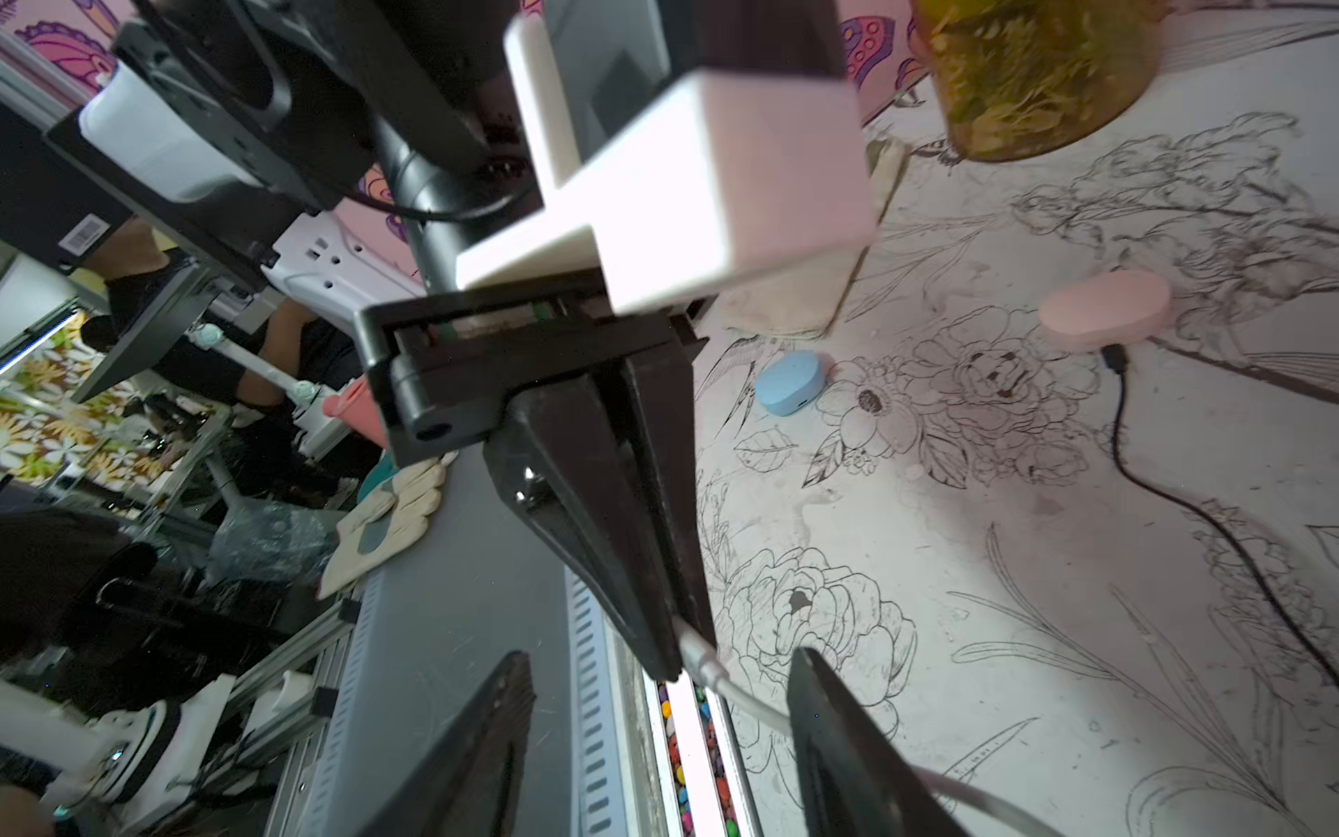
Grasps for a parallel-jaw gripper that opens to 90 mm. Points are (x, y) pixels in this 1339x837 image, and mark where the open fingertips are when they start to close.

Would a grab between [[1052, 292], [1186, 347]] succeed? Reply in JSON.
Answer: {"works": true}

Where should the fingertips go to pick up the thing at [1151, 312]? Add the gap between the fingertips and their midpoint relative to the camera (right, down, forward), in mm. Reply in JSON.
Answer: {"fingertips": [[1021, 330], [1195, 317]], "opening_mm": 79, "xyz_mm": [279, -50, 295]}

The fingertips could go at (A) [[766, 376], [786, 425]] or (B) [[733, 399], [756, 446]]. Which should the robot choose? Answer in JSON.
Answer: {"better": "A", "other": "misses"}

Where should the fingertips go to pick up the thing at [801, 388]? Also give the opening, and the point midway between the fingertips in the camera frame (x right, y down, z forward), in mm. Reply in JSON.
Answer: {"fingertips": [[750, 421], [834, 354]], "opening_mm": 89, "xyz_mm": [118, -18, 414]}

